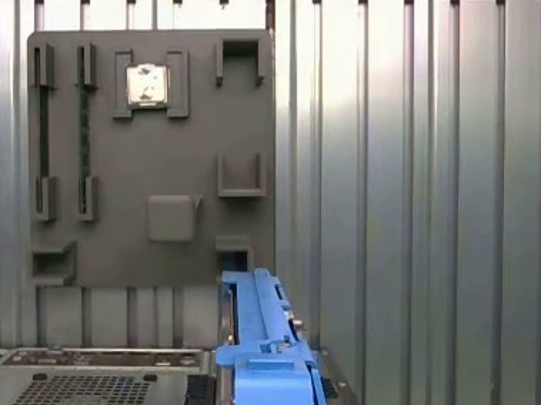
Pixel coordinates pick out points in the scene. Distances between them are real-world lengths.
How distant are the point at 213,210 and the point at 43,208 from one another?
0.454 feet

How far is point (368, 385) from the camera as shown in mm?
500

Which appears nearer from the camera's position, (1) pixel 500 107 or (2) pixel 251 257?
(2) pixel 251 257

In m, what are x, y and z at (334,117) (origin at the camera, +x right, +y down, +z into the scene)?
(0.054, -0.073, 0.485)

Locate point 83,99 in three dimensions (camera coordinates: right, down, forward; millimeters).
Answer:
(-154, -85, 451)

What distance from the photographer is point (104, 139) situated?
0.461 m

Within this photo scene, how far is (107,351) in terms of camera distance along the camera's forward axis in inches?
18.28

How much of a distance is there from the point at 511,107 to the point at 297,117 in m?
0.185

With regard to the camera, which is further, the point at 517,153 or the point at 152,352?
the point at 517,153

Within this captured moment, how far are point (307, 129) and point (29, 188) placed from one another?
0.236 meters

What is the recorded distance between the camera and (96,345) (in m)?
0.481

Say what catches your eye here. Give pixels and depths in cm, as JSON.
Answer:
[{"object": "grey fixture plate", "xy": [147, 159], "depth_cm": 46.6}]

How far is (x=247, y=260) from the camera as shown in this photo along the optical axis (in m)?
0.448

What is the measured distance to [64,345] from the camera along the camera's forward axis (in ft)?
1.566

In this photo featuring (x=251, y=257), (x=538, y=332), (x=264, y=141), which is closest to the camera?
(x=251, y=257)

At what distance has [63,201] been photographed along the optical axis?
46.1 cm

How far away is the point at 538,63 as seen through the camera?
1.629 ft

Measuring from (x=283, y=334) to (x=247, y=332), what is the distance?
0.036 ft
